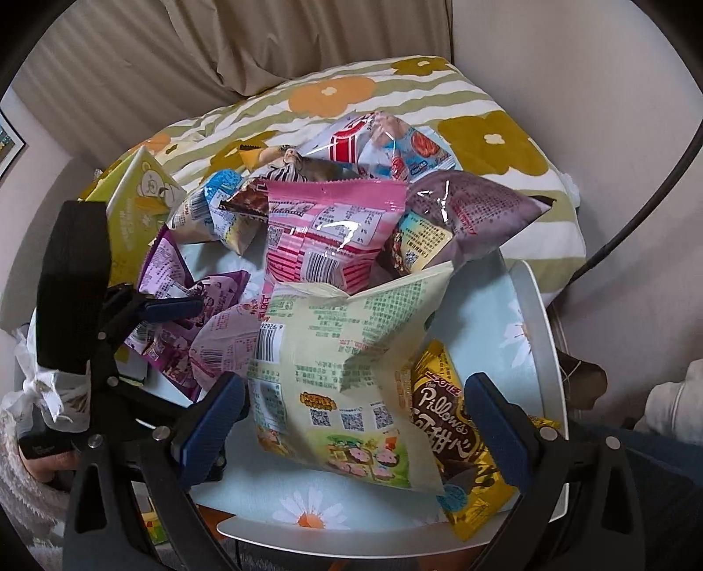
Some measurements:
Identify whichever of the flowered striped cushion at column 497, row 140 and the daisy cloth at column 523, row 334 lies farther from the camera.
the flowered striped cushion
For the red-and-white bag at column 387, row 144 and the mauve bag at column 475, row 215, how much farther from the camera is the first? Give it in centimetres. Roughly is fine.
6 centimetres
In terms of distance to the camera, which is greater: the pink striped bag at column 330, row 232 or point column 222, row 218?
point column 222, row 218
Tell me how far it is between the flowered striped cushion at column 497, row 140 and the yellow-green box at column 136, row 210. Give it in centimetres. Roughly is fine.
68 centimetres
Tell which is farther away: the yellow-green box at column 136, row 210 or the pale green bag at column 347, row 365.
the yellow-green box
